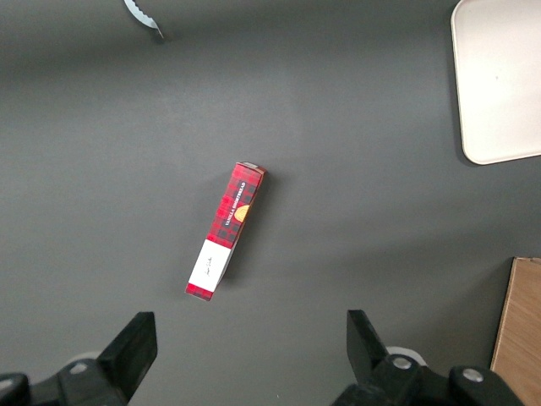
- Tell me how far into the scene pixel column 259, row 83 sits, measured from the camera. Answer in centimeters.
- 53.0 cm.
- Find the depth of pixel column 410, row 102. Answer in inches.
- 20.9 in.
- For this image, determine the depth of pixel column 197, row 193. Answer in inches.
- 22.1 in.
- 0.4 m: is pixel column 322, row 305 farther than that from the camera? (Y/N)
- Y.
